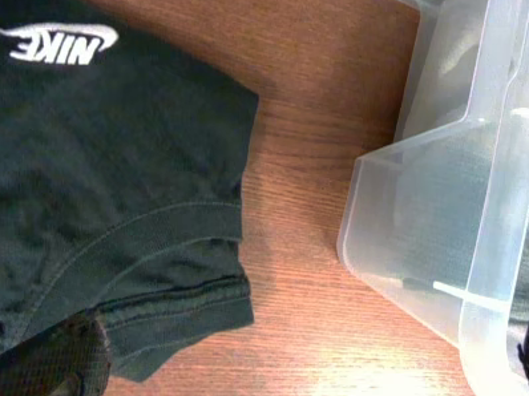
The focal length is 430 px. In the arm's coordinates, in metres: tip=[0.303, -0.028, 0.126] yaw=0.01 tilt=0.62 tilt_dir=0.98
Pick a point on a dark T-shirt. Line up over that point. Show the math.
Dark T-shirt: at (40, 162)
Spot straight below the gripper: (226, 257)
Error right in the image ≈ -0.077 m
Error up in the image ≈ 0.042 m
Image right, in the arm's axes = (cos(yaw), sin(yaw)) = (cos(0.01), sin(0.01)) = (1.000, 0.010)
Image up, in the arm's axes = (-sin(yaw), cos(yaw)) = (-0.010, 1.000)
Move = error right · image right + error up · image up = -0.077 · (1.000, 0.010) + 0.042 · (-0.010, 1.000) = (-0.077, 0.041) m
Target = tip + move = (0.303, -0.028) + (-0.077, 0.041) = (0.226, 0.013) m
Length of the move = √((-0.077)² + 0.041²) = 0.087 m
Lined up already (within 0.02 m)? 0.087 ≥ 0.02, so no
